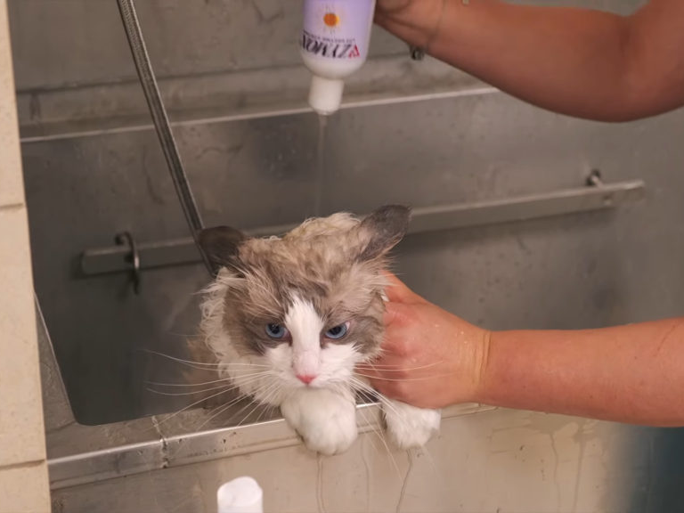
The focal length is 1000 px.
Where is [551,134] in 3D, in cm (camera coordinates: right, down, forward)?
(40, -23, 187)

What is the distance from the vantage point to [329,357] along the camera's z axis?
3.30 ft

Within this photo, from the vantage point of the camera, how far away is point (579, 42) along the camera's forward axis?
141 cm

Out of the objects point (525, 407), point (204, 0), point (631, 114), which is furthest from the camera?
point (204, 0)

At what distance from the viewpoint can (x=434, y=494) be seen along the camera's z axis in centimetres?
111

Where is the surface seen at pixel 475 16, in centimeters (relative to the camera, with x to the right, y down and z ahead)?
(18, -33, 137)

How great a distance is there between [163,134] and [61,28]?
1.69ft

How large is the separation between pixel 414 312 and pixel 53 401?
0.38m

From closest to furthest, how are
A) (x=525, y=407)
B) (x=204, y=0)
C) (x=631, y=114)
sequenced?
1. (x=525, y=407)
2. (x=631, y=114)
3. (x=204, y=0)

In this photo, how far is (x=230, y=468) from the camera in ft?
3.38

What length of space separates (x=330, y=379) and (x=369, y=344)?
0.18 ft

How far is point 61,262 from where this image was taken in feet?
5.52

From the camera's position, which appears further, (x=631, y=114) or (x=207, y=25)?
(x=207, y=25)

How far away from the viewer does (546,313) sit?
77.3 inches

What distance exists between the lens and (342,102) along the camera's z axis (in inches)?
69.7

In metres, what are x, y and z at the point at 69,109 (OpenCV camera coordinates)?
(-0.46, -0.25, 1.70)

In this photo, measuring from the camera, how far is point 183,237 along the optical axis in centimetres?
175

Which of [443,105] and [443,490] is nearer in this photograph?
[443,490]

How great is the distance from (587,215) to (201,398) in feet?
3.22

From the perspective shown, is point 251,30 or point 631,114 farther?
point 251,30

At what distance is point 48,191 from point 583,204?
967mm

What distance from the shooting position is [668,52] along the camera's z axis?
1353 millimetres

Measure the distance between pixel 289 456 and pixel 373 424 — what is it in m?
0.09
